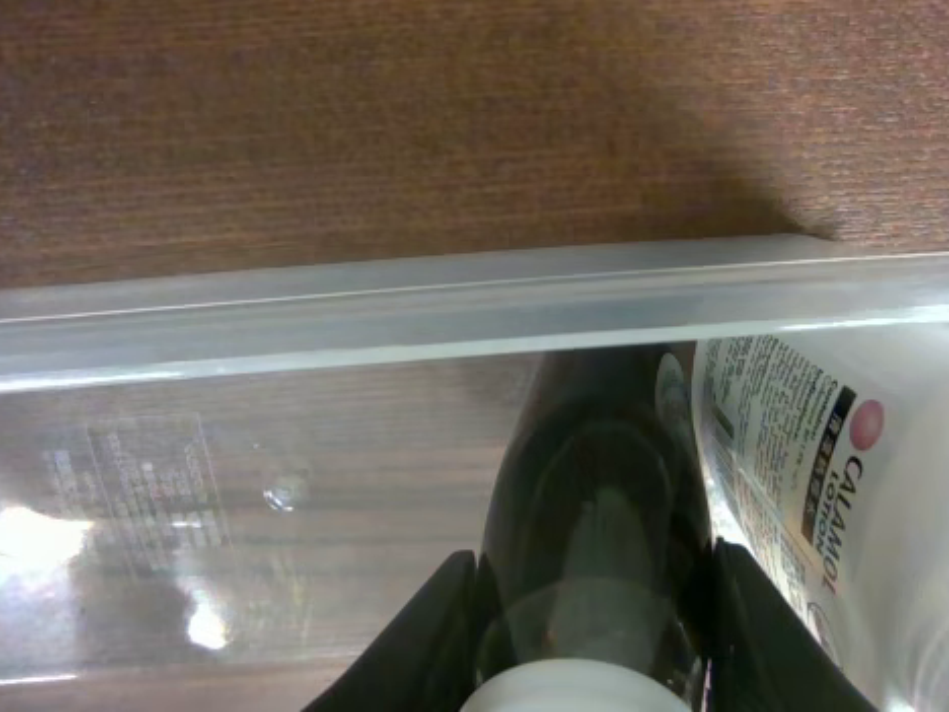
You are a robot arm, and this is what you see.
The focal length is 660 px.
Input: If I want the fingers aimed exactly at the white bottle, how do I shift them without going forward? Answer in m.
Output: right: 0.041, up: 0.027
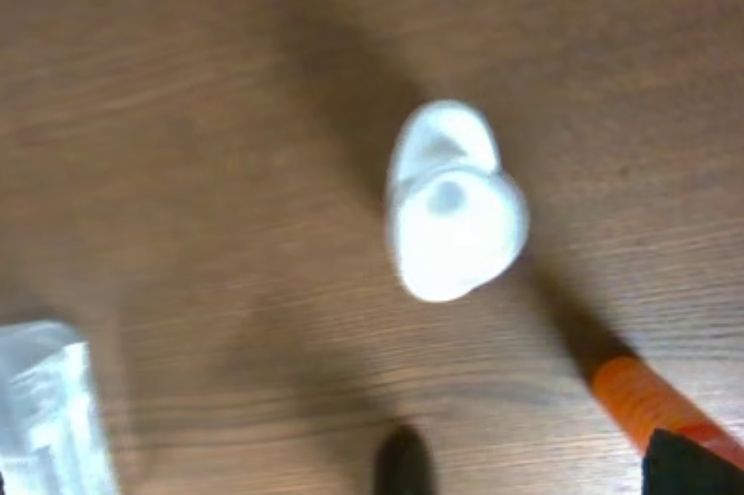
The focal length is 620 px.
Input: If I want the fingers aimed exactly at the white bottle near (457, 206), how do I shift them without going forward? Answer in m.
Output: right: 0.039, up: 0.018
